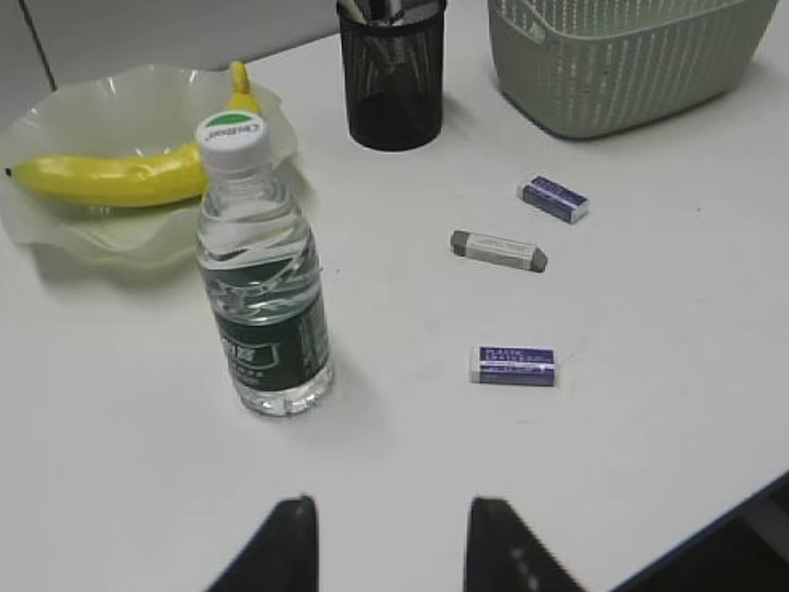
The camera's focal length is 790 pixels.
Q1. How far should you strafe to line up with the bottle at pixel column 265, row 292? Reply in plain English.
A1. Compared with the fingertips, the bottle at pixel column 265, row 292 sits off to the side by 54 mm left.

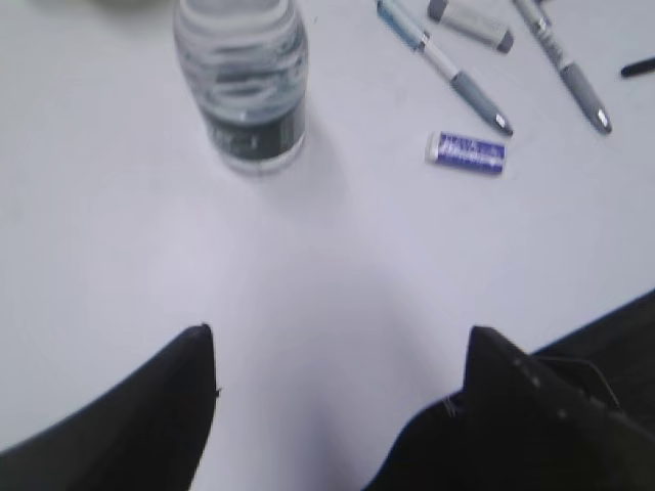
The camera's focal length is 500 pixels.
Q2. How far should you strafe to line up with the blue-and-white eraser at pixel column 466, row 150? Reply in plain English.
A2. Compared with the fingertips, the blue-and-white eraser at pixel column 466, row 150 sits off to the side by 84 mm right.

